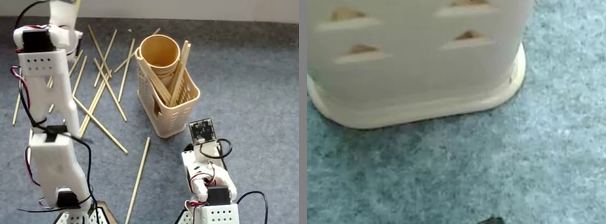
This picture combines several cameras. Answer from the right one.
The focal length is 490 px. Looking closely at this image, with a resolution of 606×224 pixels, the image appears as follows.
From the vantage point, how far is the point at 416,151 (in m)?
0.166

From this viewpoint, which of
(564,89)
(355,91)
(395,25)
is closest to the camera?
(395,25)

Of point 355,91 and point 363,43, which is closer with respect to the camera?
point 363,43

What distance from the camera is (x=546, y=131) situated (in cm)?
16.9

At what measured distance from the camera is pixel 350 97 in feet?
0.511

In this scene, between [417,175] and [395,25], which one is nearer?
[395,25]

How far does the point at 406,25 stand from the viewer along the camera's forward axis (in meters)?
0.123

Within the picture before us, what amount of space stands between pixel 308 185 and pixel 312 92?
0.098 feet

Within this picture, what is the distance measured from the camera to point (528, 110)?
6.75 inches

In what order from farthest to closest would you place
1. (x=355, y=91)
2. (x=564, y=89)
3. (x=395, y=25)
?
(x=564, y=89), (x=355, y=91), (x=395, y=25)

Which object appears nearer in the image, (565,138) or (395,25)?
(395,25)

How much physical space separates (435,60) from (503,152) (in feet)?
0.141

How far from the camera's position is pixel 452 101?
167mm

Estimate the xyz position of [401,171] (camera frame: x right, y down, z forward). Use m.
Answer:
(-0.018, 0.019, 0.164)

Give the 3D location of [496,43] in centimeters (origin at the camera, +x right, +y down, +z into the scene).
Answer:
(1.1, -1.9, 13.8)

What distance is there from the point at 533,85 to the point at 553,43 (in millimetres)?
19

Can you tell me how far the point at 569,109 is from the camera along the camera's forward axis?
0.172m

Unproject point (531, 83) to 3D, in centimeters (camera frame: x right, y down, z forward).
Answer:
(2.7, -1.0, 17.6)

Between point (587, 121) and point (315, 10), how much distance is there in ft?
0.323

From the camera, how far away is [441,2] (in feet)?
0.383

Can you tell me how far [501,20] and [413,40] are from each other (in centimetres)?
2.3

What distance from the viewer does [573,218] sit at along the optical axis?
158 mm
